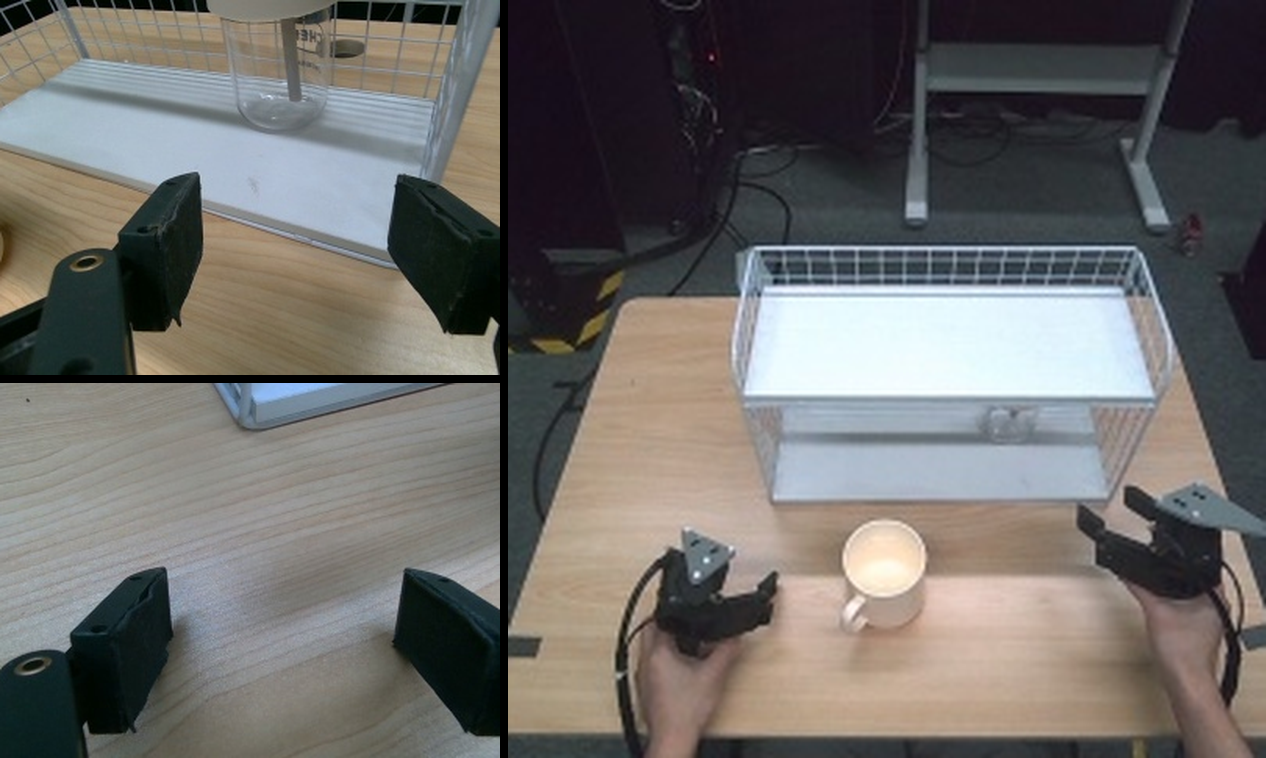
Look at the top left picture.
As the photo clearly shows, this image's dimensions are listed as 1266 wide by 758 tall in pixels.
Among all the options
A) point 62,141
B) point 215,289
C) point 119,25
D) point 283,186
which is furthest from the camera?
point 119,25

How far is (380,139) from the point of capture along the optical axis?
0.234m

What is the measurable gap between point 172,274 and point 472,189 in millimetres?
210

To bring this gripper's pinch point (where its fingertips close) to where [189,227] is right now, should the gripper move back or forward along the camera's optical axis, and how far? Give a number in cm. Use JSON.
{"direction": "back", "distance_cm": 2.0}

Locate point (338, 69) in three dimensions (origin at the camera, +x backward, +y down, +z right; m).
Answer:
(-0.344, -0.121, 0.091)

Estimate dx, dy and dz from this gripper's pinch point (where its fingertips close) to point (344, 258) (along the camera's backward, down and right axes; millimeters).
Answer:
(-79, 34, 39)

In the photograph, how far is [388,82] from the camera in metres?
0.314

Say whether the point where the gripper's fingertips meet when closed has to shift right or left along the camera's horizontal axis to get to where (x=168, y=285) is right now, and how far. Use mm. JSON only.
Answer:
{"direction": "left", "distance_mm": 33}

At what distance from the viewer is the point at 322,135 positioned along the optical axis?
0.807 feet

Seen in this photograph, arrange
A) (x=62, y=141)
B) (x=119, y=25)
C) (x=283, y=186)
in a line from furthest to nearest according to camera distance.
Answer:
(x=119, y=25) → (x=62, y=141) → (x=283, y=186)

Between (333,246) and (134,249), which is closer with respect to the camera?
(134,249)

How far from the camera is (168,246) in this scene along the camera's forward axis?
0.075 m

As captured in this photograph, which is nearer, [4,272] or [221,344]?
[221,344]

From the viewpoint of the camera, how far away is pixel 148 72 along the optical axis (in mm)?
360

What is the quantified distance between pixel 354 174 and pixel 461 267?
14.8 cm

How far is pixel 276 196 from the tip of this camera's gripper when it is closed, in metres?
0.100

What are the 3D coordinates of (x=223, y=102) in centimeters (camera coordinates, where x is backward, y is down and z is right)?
(-29.7, -7.4, -2.2)

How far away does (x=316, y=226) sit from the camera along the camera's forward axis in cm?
19.1

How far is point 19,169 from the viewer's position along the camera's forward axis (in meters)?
0.302

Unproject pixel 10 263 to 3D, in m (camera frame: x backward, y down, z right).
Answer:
(-0.228, 0.049, -0.156)

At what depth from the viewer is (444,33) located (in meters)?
0.370

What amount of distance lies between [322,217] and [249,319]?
0.225ft

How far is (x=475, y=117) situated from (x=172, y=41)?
1.219ft

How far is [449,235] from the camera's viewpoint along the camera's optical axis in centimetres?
7.4

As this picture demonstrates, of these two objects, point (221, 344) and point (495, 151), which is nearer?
point (221, 344)

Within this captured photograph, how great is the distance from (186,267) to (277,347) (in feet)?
0.327

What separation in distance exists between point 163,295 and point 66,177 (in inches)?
9.77
